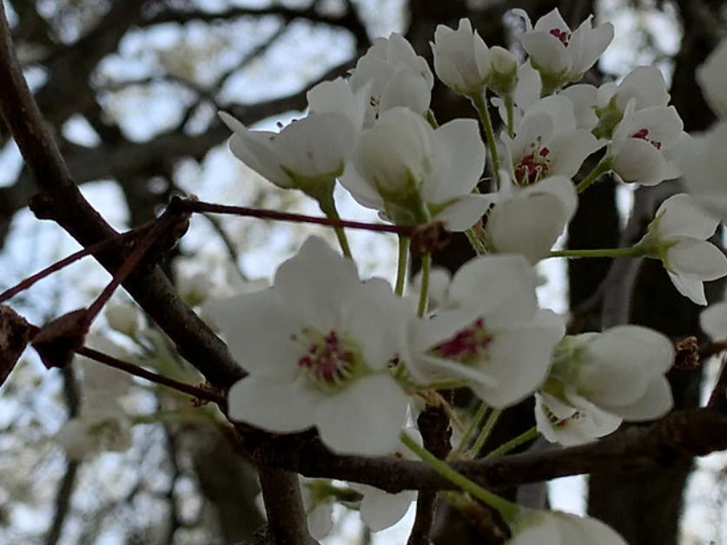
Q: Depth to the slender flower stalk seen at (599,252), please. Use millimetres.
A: 207 millimetres.
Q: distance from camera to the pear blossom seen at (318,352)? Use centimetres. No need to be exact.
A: 18 centimetres.
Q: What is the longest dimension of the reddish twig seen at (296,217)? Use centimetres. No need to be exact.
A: 3 centimetres.
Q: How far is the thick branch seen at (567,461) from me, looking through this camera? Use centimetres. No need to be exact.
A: 17 centimetres.
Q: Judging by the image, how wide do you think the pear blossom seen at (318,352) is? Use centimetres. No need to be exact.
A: 2 centimetres.
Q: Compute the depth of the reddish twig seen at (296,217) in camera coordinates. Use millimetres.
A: 174 millimetres.
